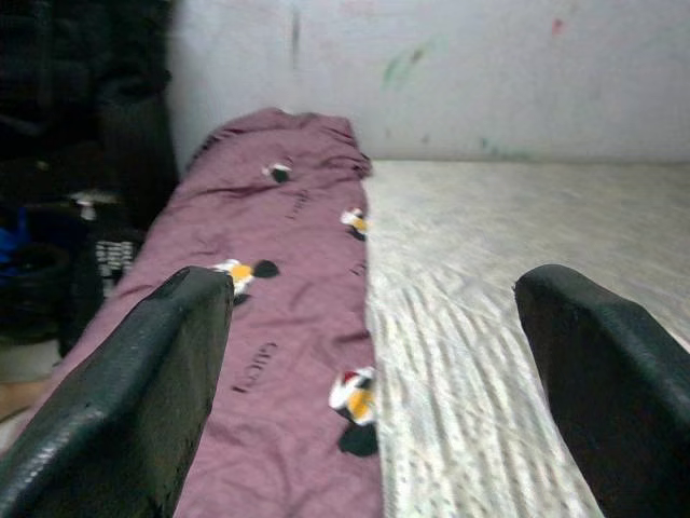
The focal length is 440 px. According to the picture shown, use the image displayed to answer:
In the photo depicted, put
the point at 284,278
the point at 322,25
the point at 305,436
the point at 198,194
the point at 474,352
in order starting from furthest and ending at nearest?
the point at 322,25 > the point at 198,194 > the point at 284,278 > the point at 474,352 > the point at 305,436

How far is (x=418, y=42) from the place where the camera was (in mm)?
1201

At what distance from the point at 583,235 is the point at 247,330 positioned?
734 millimetres

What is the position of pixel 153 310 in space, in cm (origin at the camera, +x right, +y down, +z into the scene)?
(-3.2, 0.9, 7.4)

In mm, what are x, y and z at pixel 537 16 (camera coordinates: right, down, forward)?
(515, -636, 1172)

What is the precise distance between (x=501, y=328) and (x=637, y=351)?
657 mm

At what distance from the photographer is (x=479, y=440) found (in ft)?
1.687

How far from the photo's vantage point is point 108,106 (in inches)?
36.42

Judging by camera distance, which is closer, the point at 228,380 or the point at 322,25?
the point at 228,380

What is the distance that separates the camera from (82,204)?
1.040 meters

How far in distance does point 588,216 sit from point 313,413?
0.840 metres

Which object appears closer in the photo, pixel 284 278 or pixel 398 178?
pixel 284 278

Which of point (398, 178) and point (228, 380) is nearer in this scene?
point (228, 380)

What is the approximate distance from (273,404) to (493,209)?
2.420 ft

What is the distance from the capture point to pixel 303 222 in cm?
92.5

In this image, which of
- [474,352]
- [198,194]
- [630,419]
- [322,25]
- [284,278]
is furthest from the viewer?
[322,25]

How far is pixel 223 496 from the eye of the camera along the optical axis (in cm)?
42.4

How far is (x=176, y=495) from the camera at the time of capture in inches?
2.94

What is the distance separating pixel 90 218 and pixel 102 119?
0.253m

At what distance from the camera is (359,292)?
73.8 centimetres

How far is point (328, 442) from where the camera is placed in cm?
48.2

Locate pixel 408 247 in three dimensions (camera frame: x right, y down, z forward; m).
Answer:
(0.129, -0.016, 0.892)

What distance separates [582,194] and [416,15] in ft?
2.105
